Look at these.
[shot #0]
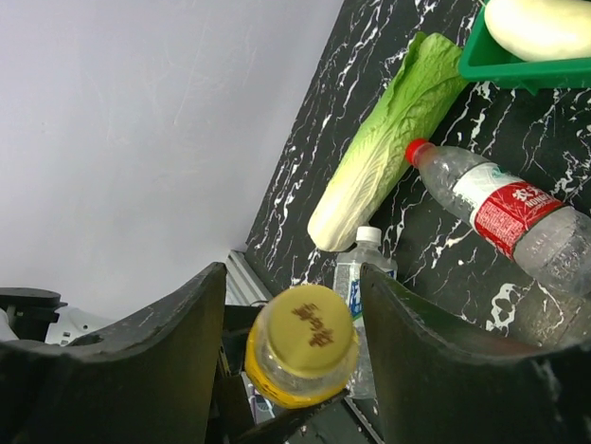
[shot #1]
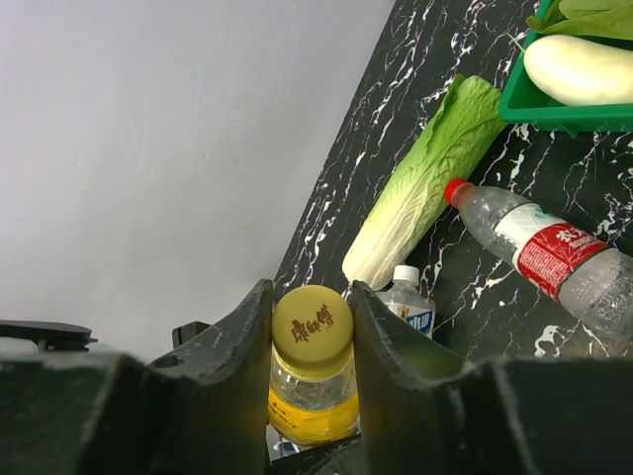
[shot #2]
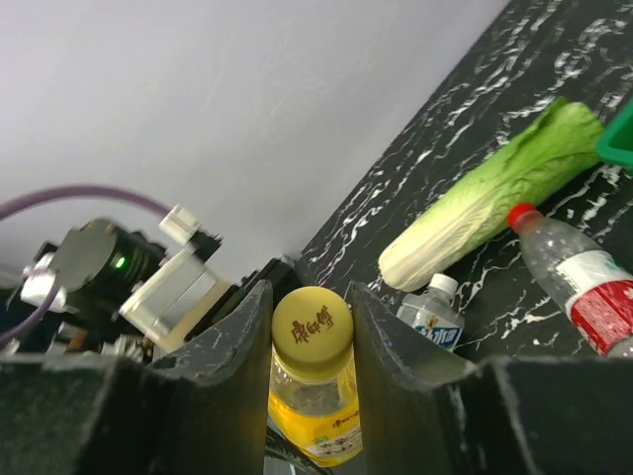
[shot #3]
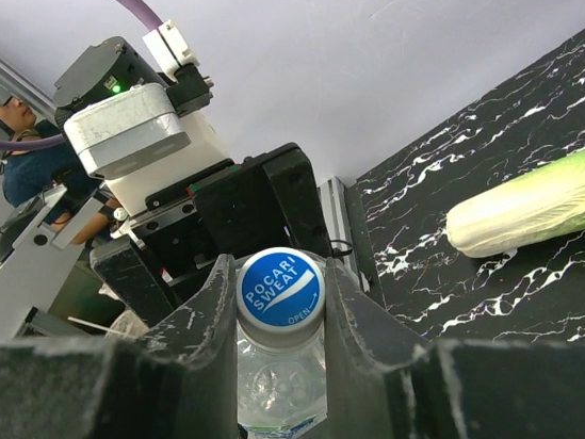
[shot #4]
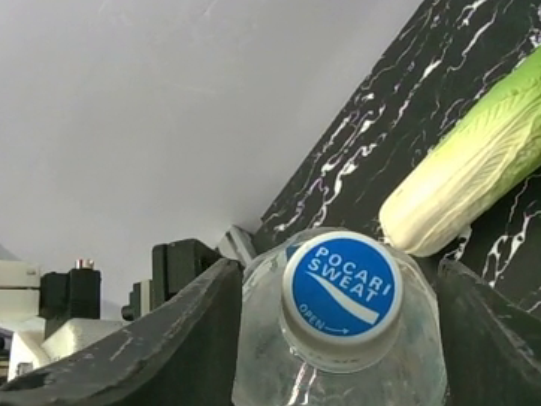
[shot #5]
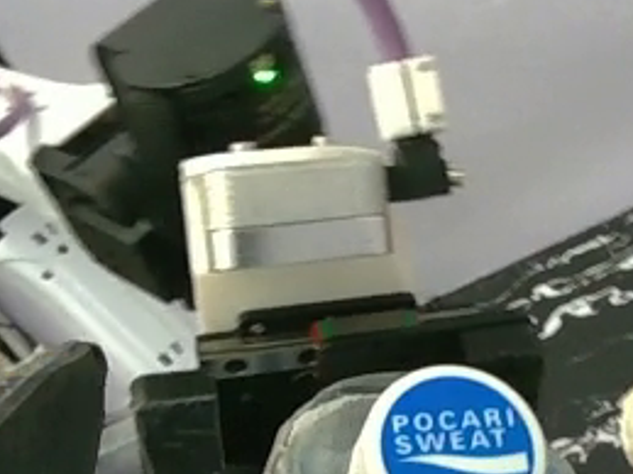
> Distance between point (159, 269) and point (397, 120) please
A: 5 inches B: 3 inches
A
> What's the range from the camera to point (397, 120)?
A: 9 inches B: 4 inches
A
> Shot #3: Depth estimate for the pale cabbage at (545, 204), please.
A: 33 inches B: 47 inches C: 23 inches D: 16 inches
D
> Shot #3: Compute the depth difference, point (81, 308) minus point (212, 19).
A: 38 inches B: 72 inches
B
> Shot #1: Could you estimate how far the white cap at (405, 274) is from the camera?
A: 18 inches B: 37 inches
A
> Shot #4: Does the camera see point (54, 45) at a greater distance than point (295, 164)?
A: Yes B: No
B
